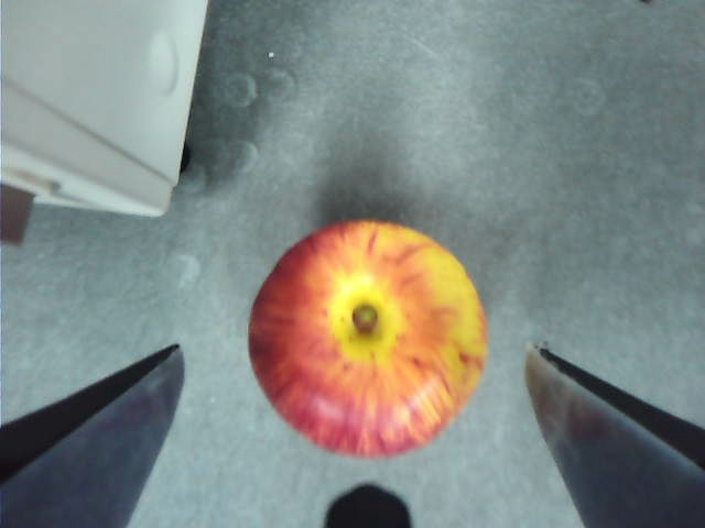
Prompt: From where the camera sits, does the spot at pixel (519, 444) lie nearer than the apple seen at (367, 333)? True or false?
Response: false

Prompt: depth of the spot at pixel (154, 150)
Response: 16.5 cm

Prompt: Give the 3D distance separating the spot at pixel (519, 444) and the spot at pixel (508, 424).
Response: 0.9 cm

